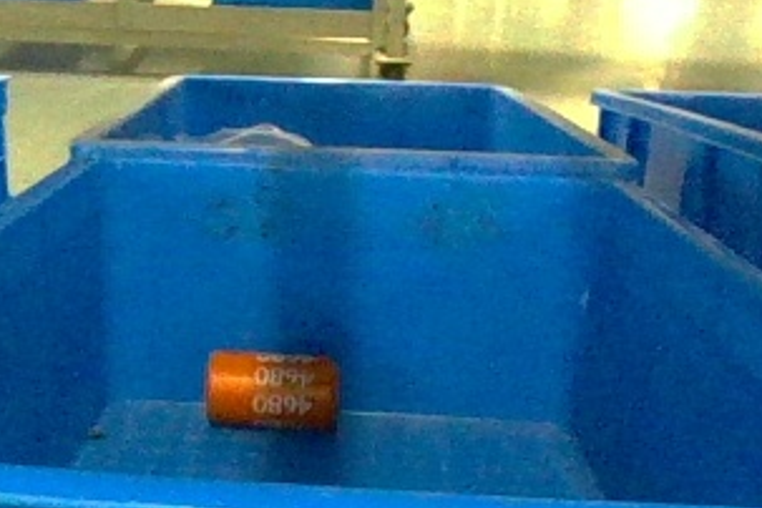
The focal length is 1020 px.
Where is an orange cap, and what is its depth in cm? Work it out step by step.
Pixel: (275, 388)
Endpoints: (204, 388), (337, 393)
Apparent size = √((337 - 204)² + (393 - 388)²) = 133 px
Real size ≈ 8.0 cm
Depth = focal length × real size / apparent size = 1020 × 8.0 / 133 = 61.4 cm
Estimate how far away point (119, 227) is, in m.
0.607
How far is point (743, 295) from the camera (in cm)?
39.0
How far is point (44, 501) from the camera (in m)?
0.203
